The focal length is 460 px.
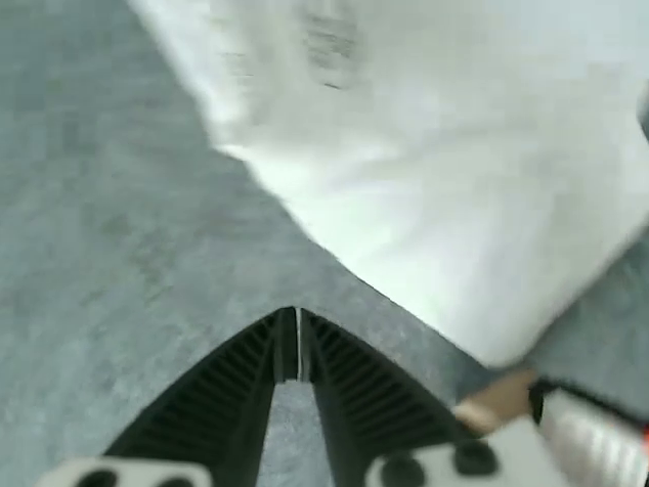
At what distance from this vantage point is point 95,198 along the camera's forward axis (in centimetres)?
19.7

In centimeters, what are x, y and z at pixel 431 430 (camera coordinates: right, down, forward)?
(1.9, 3.4, 8.5)

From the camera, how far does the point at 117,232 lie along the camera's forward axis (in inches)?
8.01

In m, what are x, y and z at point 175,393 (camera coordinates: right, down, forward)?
(-0.031, 0.031, 0.095)

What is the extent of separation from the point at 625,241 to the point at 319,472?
193 mm

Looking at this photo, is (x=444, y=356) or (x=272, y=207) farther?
(x=444, y=356)

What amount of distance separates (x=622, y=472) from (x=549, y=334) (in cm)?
9.2

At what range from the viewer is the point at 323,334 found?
0.122 metres

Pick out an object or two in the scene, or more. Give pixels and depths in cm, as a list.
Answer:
- white shirt [438, 182]: 19.3 cm

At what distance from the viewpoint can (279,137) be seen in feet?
0.612

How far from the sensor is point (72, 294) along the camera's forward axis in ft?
0.708

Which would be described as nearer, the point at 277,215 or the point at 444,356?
the point at 277,215

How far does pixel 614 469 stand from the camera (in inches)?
9.39

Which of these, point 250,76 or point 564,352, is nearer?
point 250,76

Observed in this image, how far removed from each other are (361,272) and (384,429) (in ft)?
0.412

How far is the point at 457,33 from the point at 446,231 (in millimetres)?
79

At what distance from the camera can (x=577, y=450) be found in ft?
0.769

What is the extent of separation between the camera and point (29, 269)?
21.1cm
